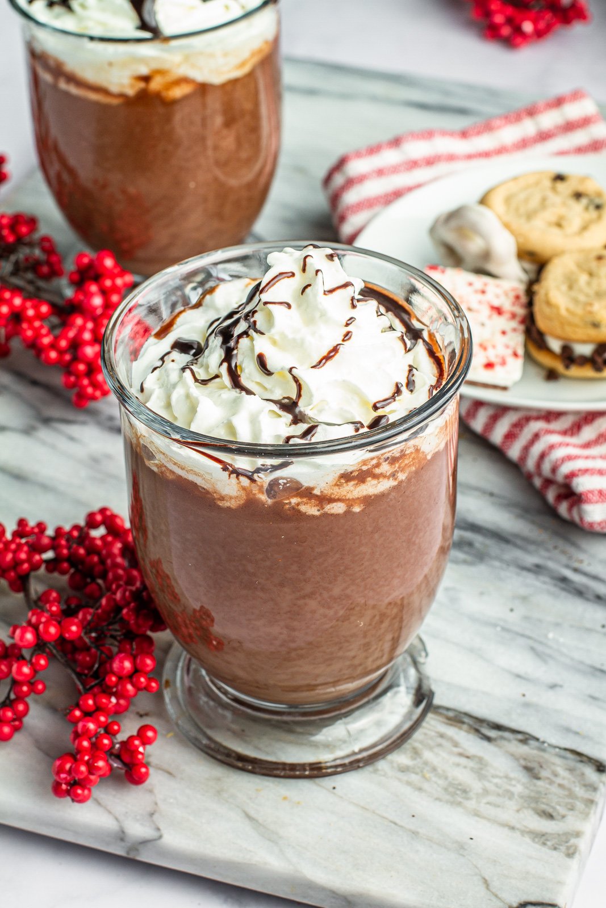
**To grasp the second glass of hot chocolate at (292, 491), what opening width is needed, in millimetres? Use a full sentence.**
The real width of the second glass of hot chocolate at (292, 491) is roughly 79 millimetres.

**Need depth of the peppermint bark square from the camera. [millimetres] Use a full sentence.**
Along the camera's viewing axis, the peppermint bark square is 565 millimetres out.

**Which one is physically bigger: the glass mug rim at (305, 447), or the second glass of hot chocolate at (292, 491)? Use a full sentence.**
Out of the glass mug rim at (305, 447) and the second glass of hot chocolate at (292, 491), the one that is bigger in person is the second glass of hot chocolate.

